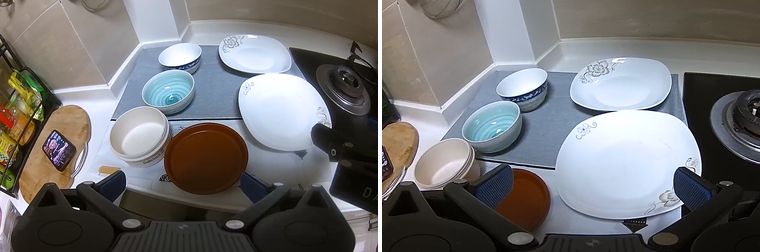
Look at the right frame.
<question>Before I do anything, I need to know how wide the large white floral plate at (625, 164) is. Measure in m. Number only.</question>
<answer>0.207</answer>
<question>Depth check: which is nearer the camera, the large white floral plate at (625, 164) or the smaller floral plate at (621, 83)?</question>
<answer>large white floral plate</answer>
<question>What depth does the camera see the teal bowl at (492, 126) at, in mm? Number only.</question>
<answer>466</answer>
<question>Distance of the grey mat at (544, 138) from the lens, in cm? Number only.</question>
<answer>44.2</answer>
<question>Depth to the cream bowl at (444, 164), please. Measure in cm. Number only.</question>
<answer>39.4</answer>
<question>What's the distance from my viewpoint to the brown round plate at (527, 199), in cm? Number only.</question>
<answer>32.6</answer>
